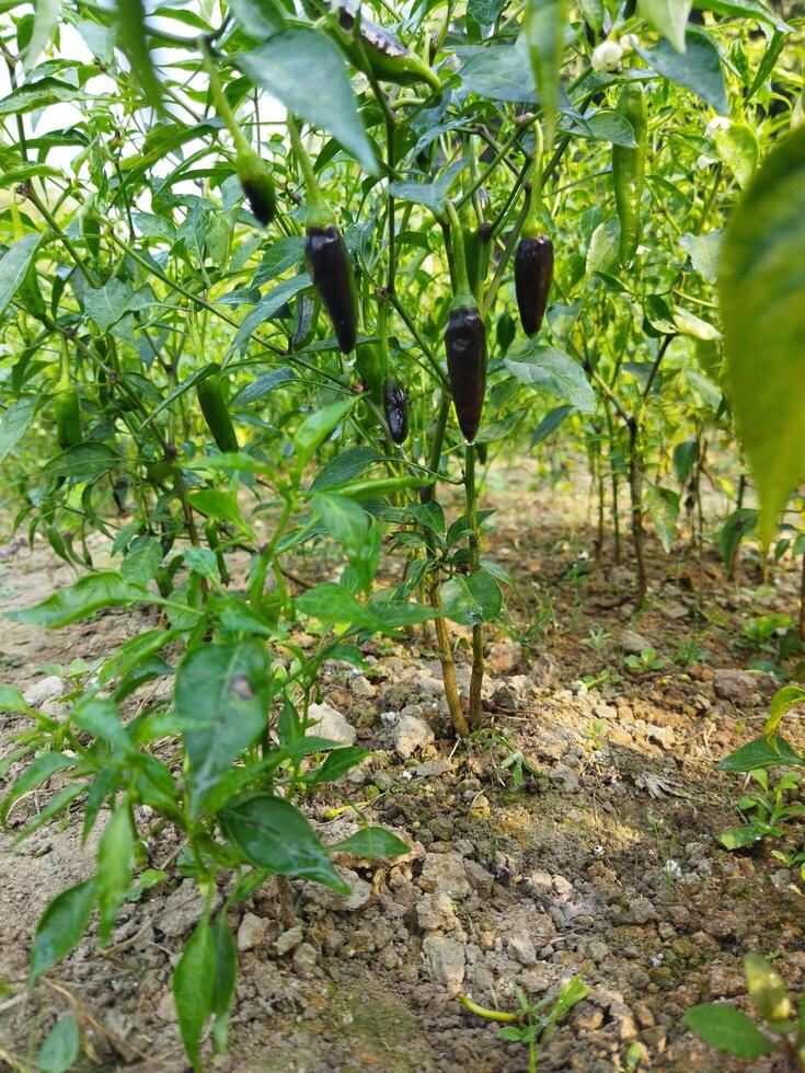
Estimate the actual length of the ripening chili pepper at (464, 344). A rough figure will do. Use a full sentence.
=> The length of the ripening chili pepper at (464, 344) is about 9 cm.
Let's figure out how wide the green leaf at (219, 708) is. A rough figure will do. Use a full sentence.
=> The real-world width of the green leaf at (219, 708) is close to 3 cm.
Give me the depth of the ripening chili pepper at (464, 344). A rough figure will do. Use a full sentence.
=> The ripening chili pepper at (464, 344) has a depth from the camera of 45 cm.
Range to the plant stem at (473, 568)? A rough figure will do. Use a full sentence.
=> Seen from the camera, the plant stem at (473, 568) lies at a depth of 53 cm.
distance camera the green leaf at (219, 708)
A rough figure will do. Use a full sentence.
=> Looking through the camera, the green leaf at (219, 708) is about 36 cm away.
